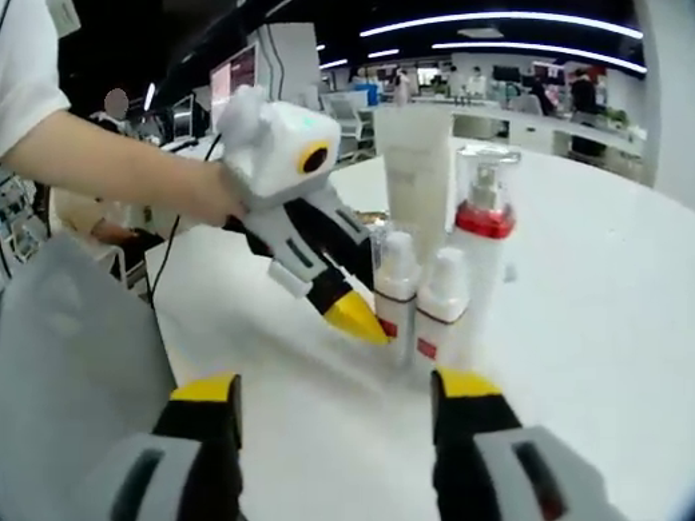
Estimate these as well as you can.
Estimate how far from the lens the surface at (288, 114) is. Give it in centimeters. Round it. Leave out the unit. 16
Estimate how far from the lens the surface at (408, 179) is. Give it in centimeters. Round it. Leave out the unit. 19
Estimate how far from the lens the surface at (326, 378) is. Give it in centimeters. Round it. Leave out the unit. 22
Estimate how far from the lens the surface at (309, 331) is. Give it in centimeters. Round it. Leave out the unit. 27
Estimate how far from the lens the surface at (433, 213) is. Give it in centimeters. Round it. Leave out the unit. 19
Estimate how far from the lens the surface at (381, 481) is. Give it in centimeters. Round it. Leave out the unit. 14
